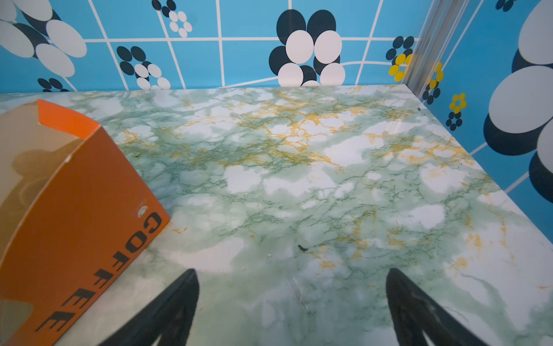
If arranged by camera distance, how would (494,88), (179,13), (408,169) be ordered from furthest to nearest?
(179,13) → (494,88) → (408,169)

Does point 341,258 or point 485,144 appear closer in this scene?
point 341,258

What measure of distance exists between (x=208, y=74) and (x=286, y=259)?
15.19 inches

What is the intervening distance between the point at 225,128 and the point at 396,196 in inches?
9.85

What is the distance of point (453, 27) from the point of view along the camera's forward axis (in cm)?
33.9

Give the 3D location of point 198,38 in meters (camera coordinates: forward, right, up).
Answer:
(0.361, -0.176, 0.228)

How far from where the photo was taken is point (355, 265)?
0.172m

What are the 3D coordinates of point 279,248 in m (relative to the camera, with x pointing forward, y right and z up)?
(0.181, -0.012, -0.071)

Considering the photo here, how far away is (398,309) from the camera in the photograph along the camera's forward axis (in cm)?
8.3

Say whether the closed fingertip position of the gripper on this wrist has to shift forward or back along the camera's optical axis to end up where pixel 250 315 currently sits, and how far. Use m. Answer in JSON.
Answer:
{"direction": "forward", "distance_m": 0.053}

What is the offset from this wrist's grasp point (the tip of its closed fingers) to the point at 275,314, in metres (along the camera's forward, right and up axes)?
(0.054, -0.012, -0.055)

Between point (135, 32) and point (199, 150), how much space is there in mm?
275

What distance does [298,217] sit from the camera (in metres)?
0.201

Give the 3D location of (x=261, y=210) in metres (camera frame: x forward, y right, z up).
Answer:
(0.206, -0.033, -0.043)

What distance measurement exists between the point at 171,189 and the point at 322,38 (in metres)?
0.358

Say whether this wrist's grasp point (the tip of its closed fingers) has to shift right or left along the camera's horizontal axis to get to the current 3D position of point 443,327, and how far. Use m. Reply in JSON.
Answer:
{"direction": "right", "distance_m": 0.049}

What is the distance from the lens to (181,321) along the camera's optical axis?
0.263 feet

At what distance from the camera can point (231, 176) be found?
236 mm

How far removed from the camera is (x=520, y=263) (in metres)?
0.173

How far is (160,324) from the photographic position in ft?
0.219

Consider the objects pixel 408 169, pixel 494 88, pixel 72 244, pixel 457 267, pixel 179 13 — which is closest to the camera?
pixel 72 244

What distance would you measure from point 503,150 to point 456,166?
0.094 meters

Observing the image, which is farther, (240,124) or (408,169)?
(240,124)

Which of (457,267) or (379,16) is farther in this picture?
(379,16)

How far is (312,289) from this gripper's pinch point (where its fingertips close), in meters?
0.080

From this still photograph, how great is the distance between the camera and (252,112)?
0.326 metres

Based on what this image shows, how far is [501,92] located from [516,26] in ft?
0.258
